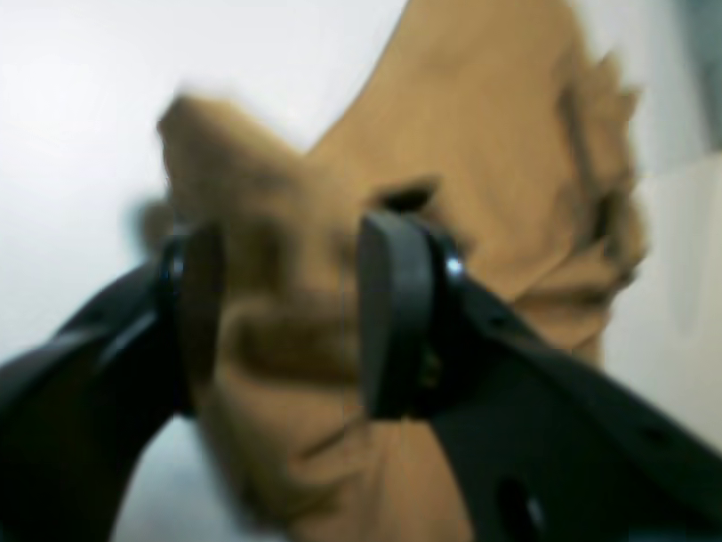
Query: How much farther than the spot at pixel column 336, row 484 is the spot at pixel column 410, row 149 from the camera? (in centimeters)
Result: About 7.4 cm.
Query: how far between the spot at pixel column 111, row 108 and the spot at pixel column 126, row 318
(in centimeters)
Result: About 13.7 cm.
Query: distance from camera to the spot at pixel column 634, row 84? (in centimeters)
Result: About 47.8 cm.
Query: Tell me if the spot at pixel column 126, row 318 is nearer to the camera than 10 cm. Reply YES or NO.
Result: YES.
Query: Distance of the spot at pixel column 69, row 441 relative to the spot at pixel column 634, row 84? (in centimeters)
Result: About 54.1 cm.
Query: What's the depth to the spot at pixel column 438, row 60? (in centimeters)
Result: About 31.0 cm.
